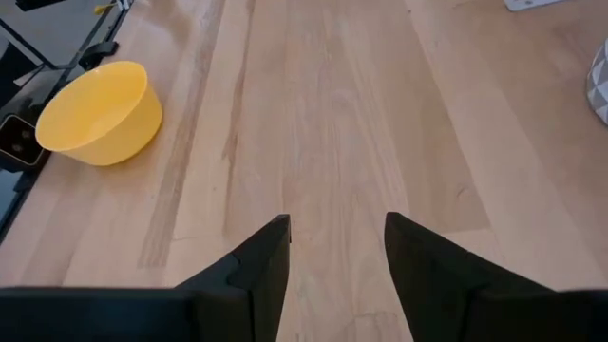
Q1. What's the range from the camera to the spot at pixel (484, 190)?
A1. about 21.1 cm

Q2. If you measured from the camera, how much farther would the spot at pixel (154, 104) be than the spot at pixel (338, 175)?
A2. about 6.8 cm

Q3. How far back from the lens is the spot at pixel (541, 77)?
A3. about 25.0 cm

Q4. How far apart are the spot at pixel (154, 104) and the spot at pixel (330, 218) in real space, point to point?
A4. about 21.7 cm

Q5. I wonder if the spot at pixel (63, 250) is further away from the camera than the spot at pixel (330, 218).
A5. yes

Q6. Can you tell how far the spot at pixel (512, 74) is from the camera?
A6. about 25.9 cm

